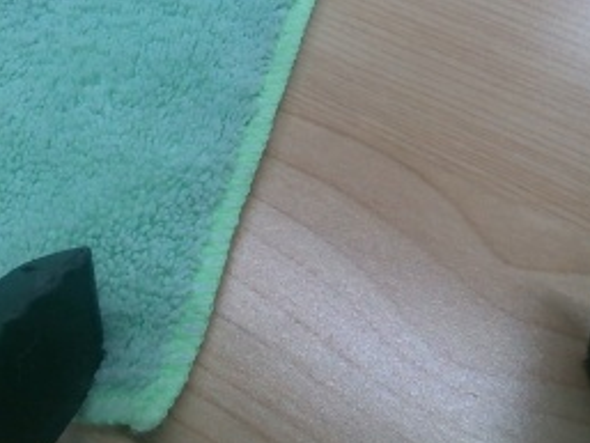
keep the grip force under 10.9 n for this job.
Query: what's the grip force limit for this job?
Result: 10.9 n
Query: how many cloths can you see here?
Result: just one
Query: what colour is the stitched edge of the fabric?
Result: bright green
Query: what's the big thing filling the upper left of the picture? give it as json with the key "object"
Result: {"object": "cloth"}
Query: Determine whether the point at column 255, row 21 or the point at column 547, row 308 is closer to the camera. Answer in a sentence.
Result: The point at column 547, row 308 is closer.
